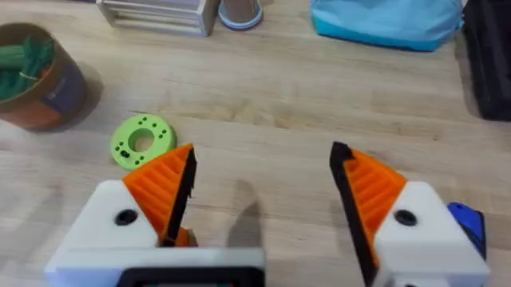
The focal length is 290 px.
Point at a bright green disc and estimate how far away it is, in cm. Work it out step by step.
Position in the image: (144, 126)
Edges: (112, 154), (167, 124)
Size in the image = √((167 − 112)² + (154 − 124)²) = 63 px
Physical size ≈ 8.6 cm
Distance from the camera = focal length × physical size ÷ size in the image = 290 × 8.6 ÷ 63 = 39.6 cm
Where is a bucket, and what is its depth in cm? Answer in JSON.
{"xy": [41, 108], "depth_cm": 39.5}
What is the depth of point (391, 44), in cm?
49.7
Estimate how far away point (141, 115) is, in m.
0.437
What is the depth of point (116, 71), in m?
0.494
